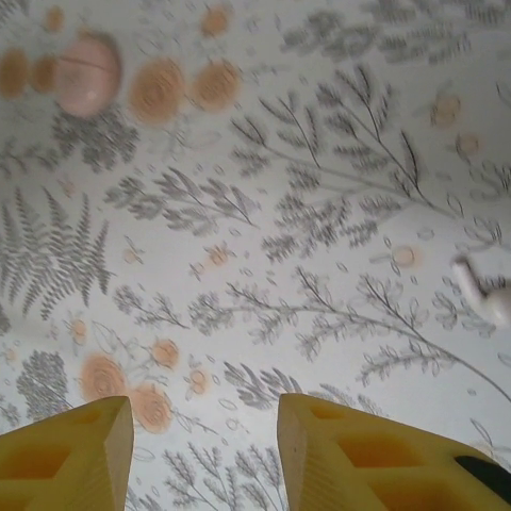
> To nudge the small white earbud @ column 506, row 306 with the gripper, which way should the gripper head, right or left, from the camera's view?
right
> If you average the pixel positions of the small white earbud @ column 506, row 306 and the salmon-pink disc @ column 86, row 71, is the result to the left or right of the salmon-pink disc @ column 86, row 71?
right
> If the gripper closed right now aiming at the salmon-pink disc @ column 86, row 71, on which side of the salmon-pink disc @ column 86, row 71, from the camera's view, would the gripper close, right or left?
right
